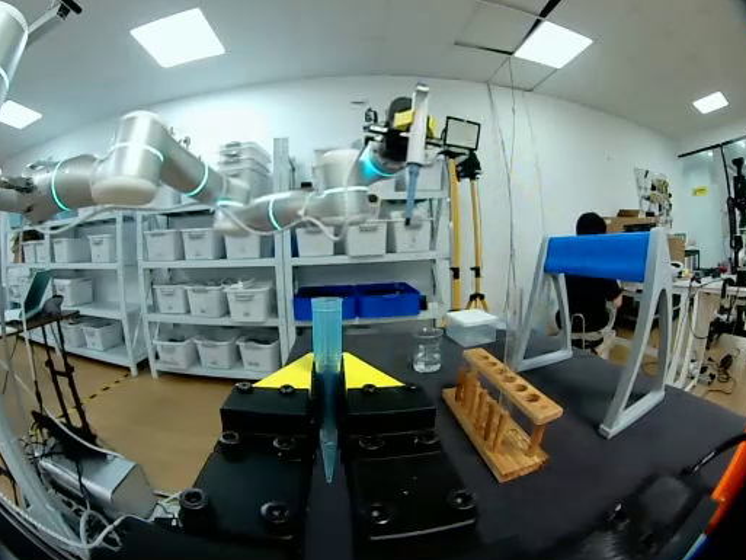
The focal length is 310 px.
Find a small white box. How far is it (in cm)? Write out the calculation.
Position in the image: (364, 240)
Opposite edges: (346, 237), (386, 237)
Span in pixels = 386 - 346 = 40 px
Real span ≈ 25.5 cm
Depth = focal length · real span / span in pixels = 310 · 25.5 / 40 = 197.6 cm
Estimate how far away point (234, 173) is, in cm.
205.8
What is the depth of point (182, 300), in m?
2.15
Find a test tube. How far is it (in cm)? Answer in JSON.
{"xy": [326, 367], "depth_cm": 10.8}
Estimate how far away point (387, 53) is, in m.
2.20
